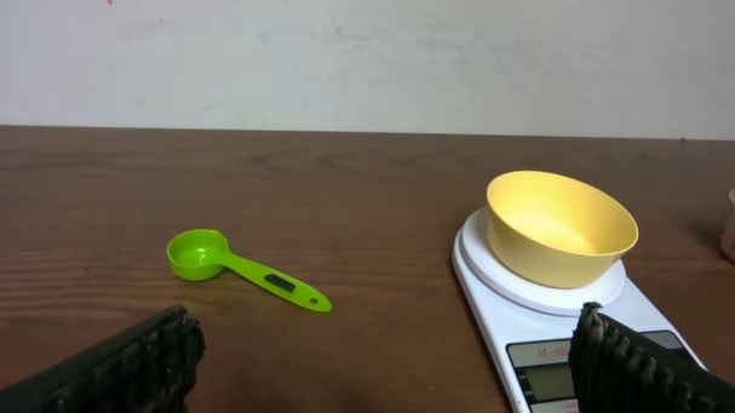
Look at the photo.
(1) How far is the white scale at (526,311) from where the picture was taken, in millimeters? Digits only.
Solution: 295
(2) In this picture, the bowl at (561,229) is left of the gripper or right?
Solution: right
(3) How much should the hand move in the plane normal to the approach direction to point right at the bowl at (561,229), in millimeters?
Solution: 156 to the right, 114 down
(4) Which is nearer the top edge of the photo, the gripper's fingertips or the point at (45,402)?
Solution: the gripper's fingertips
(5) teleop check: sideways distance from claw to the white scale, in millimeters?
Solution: 102 to the right
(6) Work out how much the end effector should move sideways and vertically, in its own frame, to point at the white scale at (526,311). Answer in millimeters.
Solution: 102 to the right, 136 down
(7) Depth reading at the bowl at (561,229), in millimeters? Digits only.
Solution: 359
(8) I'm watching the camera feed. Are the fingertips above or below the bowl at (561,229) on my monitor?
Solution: below
